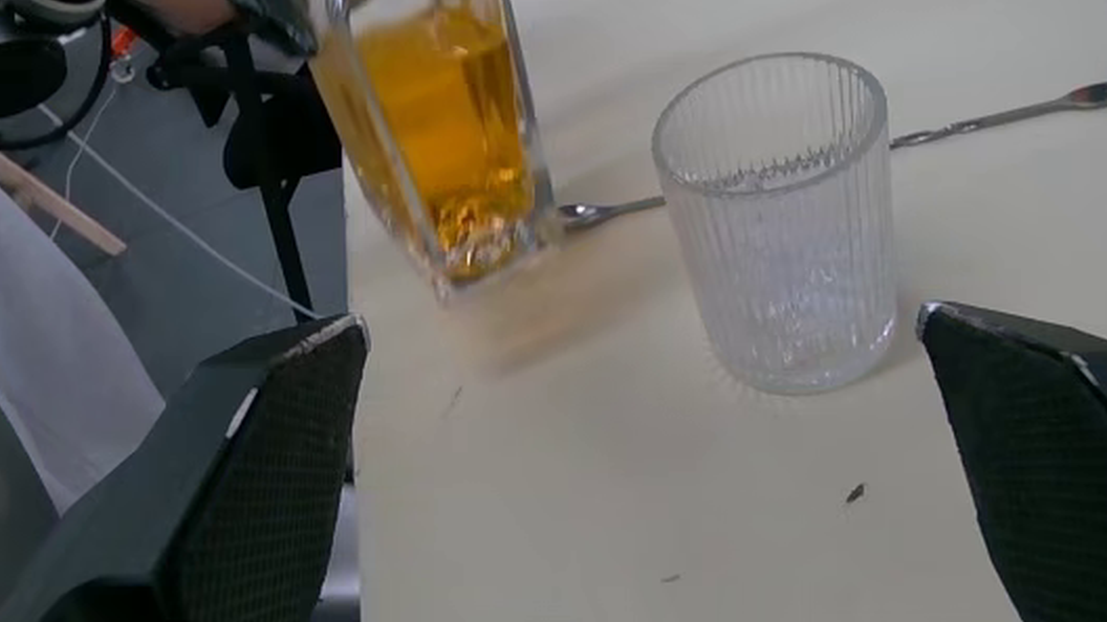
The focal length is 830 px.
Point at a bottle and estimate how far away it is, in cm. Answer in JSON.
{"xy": [411, 1], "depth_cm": 24.9}
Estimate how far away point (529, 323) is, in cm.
33.9
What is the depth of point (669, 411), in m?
0.29
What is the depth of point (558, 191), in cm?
39.3
